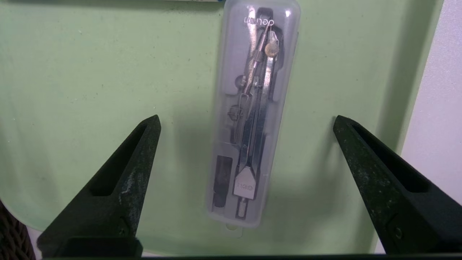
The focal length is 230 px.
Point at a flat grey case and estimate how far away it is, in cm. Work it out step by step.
Position in the image: (252, 115)
Edge pixels: (215, 107), (281, 115)
Span in pixels = √((281 - 215)² + (115 - 107)²) = 66 px
Real span ≈ 3.6 cm
Depth = focal length · real span / span in pixels = 230 · 3.6 / 66 = 12.5 cm
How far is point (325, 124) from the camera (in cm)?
12.4
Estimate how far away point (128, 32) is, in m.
0.131
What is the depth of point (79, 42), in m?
0.139
